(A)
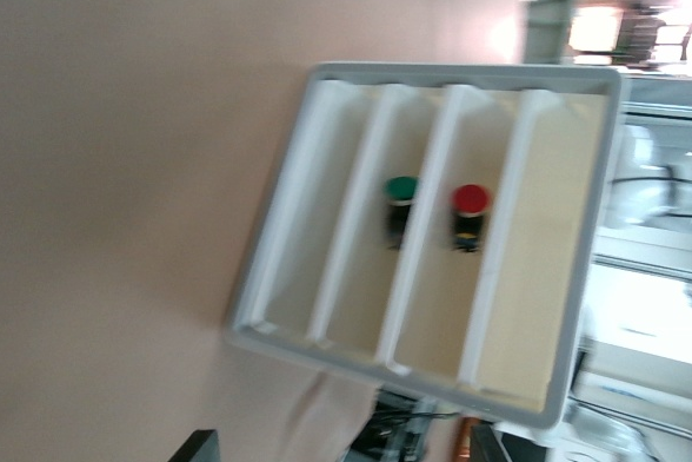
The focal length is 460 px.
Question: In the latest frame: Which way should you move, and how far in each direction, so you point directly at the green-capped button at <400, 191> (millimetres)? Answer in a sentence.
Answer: Translate 35mm to the right and 113mm up.

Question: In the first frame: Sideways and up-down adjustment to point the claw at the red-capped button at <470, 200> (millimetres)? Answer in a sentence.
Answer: Shift 107mm to the right and 103mm up.

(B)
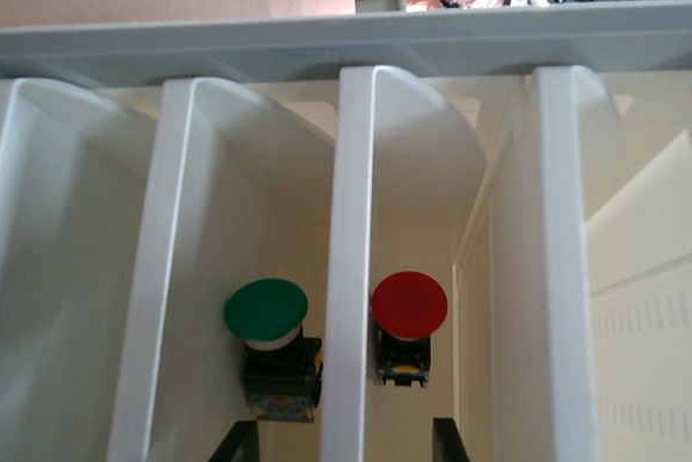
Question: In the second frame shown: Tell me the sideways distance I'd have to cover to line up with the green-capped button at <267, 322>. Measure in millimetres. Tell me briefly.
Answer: About 39mm to the left.

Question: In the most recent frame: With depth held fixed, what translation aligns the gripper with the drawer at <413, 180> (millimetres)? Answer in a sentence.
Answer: Move the gripper 30mm to the right and 100mm up.

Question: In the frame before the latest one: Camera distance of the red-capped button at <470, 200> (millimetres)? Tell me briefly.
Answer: 464mm or so.

